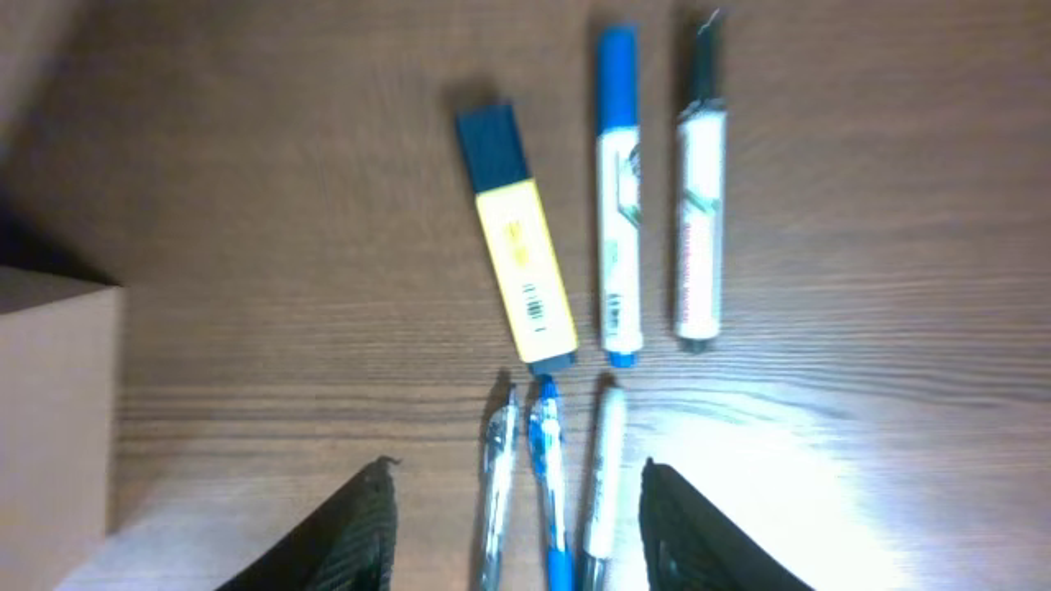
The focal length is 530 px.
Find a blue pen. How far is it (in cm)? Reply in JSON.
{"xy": [546, 427], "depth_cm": 24.7}
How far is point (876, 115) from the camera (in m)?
0.228
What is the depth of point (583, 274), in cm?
23.9
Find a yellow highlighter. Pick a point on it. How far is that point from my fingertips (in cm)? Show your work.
Where the fingertips would meet: pixel (519, 489), depth ~ 9.5 cm
Yellow highlighter: pixel (498, 169), depth ~ 21.3 cm
Forward = object depth - fingertip depth = 21.3 - 9.5 = 11.8 cm
Right of the fingertips ~ -0.9 cm
Down from the fingertips ~ -8.4 cm
Distance = sqrt(forward**2 + right**2 + down**2) = sqrt(11.8**2 + (-0.9)**2 + (-8.4)**2) = 14.5 cm
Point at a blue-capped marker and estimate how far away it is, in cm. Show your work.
Position in the image: (618, 161)
Opposite edges: (598, 196), (639, 196)
Apparent size = 639 - 598 = 41 px
Physical size ~ 1.7 cm
Depth = focal length * physical size / apparent size = 530 * 1.7 / 41 = 22.0 cm
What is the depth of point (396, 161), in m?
0.228
